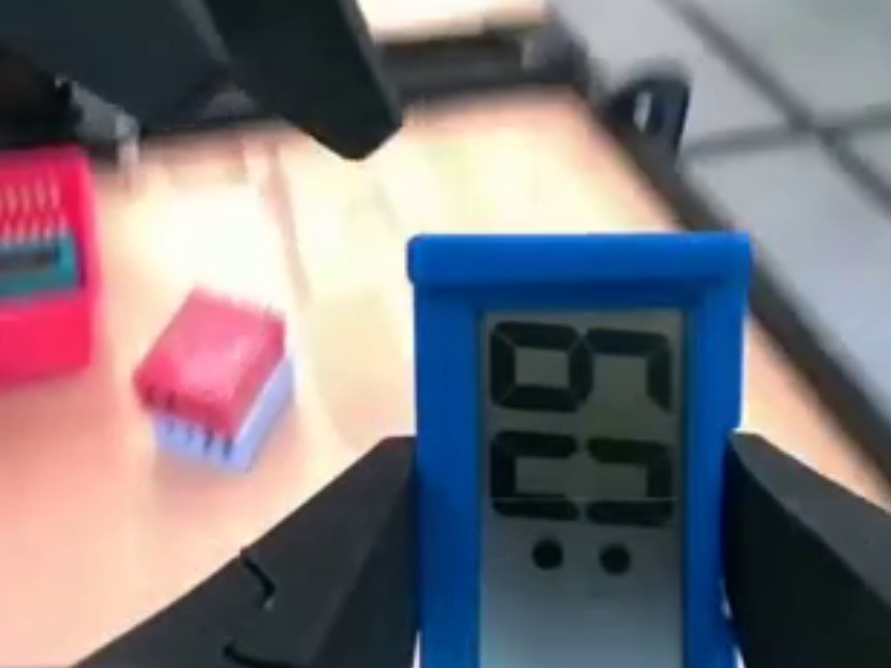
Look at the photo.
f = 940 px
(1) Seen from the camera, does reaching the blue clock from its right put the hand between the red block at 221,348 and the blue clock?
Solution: No.
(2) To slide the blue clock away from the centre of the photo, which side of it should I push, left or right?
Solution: Left.
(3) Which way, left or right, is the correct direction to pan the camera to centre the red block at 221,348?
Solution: Left.
